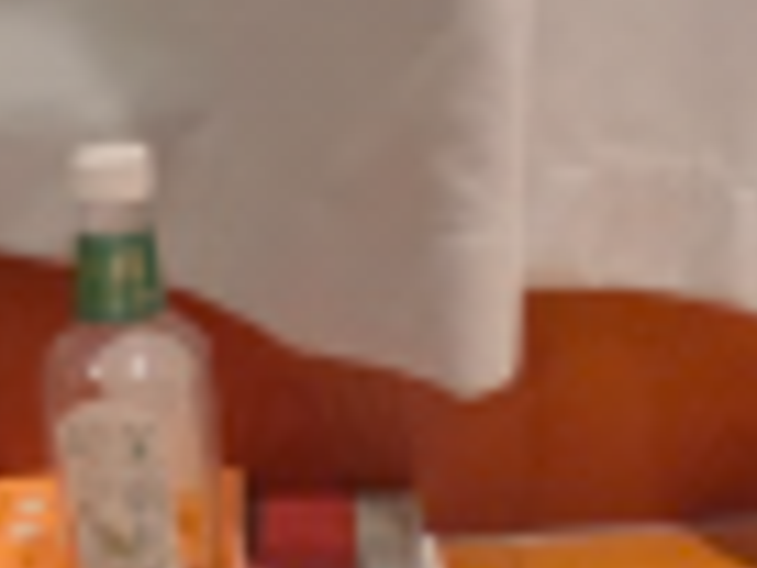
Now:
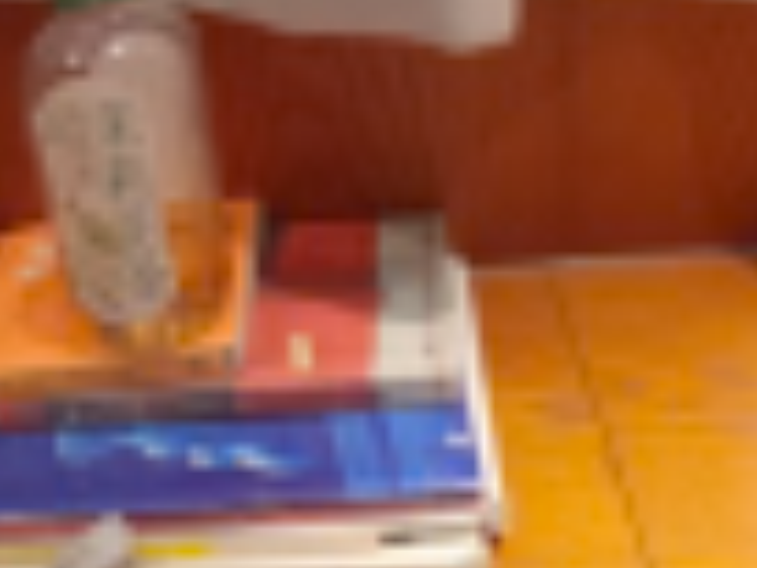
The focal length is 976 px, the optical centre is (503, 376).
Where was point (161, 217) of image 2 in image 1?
[172, 526]
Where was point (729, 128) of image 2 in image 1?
[686, 415]
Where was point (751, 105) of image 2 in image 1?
[708, 394]
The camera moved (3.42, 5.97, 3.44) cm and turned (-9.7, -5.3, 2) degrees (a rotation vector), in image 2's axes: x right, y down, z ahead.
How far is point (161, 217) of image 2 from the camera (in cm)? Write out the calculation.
Match in image 1: (172, 526)
Lens distortion: too large to triangulate
Depth by eye ≈ 34.0 cm
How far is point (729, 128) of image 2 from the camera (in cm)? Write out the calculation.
Match in image 1: (686, 415)
Lens distortion: too large to triangulate
Depth by eye ≈ 51.0 cm
